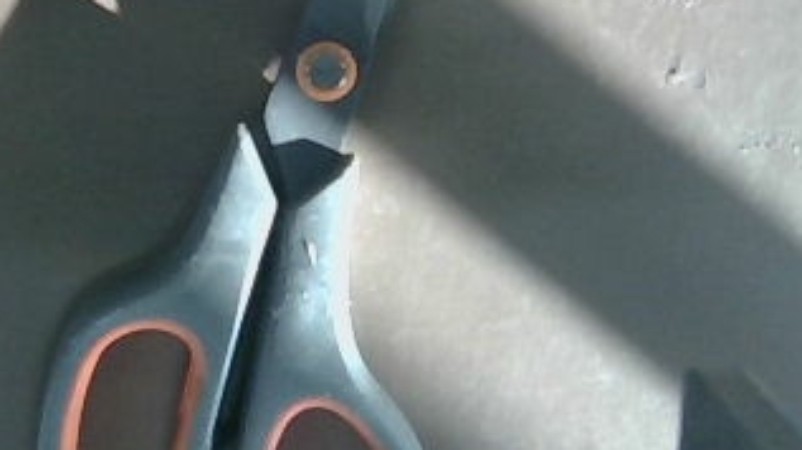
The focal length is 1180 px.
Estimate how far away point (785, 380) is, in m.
0.219
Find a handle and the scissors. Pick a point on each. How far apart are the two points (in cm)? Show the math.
Handle: pixel (170, 322), depth ≈ 21.0 cm
Scissors: pixel (271, 388), depth ≈ 21.3 cm
Gap across the image ≈ 2.2 cm
Depth gap = 21.3 - 21.0 = 0.3 cm
Straight-line distance = sqrt(gap across the image^2 + depth gap^2) = sqrt(2.2^2 + 0.3^2) = 2.2 cm
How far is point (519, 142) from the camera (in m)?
0.211
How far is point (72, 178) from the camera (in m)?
0.219
